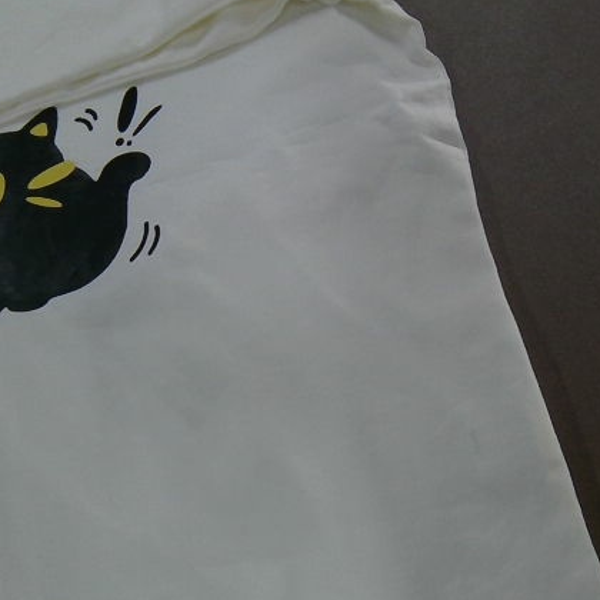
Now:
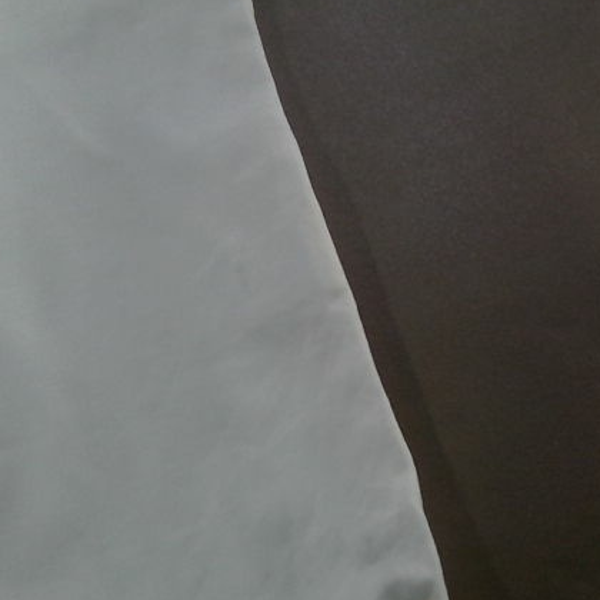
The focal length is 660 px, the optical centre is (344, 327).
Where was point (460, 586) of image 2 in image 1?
out of view
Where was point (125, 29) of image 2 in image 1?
[368, 208]
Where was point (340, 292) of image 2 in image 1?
[557, 463]
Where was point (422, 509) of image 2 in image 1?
out of view
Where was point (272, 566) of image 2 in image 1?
out of view
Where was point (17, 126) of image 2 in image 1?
[285, 290]
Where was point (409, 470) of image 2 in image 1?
out of view
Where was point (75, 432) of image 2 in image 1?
[346, 554]
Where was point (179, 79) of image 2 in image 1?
[416, 259]
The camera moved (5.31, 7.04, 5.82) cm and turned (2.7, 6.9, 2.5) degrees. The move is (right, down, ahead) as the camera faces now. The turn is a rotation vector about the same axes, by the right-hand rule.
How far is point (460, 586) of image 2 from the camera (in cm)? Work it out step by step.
Same point in image 1: out of view, so can't triangulate
Estimated depth ≈ 16.9 cm
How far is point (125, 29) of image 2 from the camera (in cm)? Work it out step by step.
Same point in image 1: (368, 208)
Lens distortion: small
With the camera's turn undone = (368, 208) rotated by (-2.7, -6.9, -2.5) degrees = (284, 240)
Parallax in y = 240 - 29 = 211 px
Pixels from centre = 240 - 327 = -87 px
Depth = (focal length * move down - pixels from centre * move ahead) / parallax = (660 * 7.04 - (-87) * 5.82) / 211 = (4646.4 - (-506.34)) / 211 = 5152.74 / 211 = 24.4 cm
